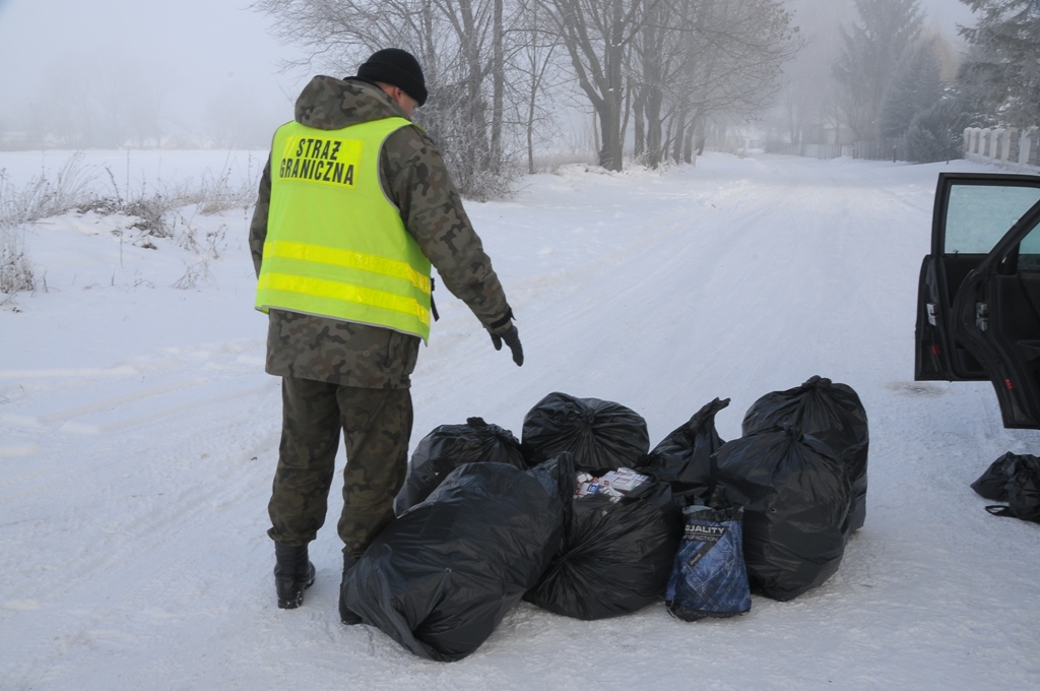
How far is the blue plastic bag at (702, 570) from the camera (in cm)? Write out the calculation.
Edges: (703, 505), (703, 618)
Actual size ≈ 38.7 cm
Size in pixels = 618 − 505 = 113 px
Focal length ≈ 820 px
Distance from the camera = focal length × actual size ÷ size in pixels = 820 × 38.7 ÷ 113 = 280.8 cm
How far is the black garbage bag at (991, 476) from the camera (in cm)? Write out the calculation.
Edges: (1009, 451), (994, 501)
Actual size ≈ 23.7 cm
Size in pixels = √((1009 − 994)² + (501 − 451)²) = 52 px
Distance from the camera = focal length × actual size ÷ size in pixels = 820 × 23.7 ÷ 52 = 373.7 cm
